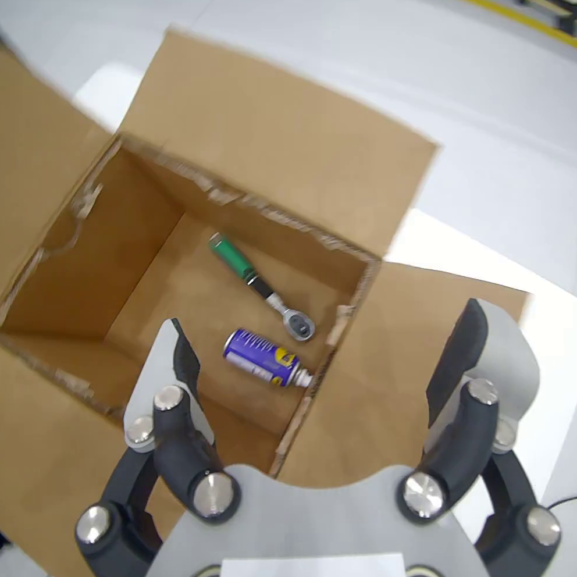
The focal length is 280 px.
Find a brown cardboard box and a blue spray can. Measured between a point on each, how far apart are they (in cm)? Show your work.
Brown cardboard box: pixel (258, 129), depth ≈ 26.7 cm
Blue spray can: pixel (262, 356), depth ≈ 34.8 cm
Gap across the image ≈ 23.9 cm
Depth gap = 34.8 − 26.7 = 8.1 cm
Straight-line distance = √(gap across the image² + depth gap²) = √(23.9² + 8.1²) = 25.2 cm
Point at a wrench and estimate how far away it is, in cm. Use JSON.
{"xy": [258, 286], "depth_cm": 39.1}
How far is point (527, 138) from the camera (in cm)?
123.5
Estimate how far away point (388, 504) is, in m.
0.058
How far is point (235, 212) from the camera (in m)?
0.318
